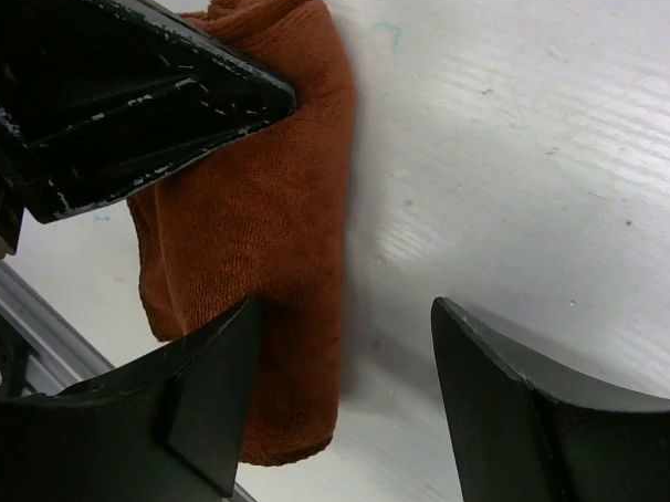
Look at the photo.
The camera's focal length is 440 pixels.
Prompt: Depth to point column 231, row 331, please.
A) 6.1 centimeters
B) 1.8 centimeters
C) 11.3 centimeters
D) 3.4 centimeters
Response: C) 11.3 centimeters

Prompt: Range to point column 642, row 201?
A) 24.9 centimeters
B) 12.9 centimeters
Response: B) 12.9 centimeters

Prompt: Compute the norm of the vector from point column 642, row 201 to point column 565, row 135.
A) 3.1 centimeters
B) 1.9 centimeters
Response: A) 3.1 centimeters

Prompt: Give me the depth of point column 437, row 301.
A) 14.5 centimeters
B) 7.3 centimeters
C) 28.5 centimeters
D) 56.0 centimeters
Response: A) 14.5 centimeters

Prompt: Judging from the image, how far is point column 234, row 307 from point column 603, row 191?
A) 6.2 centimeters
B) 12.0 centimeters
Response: B) 12.0 centimeters

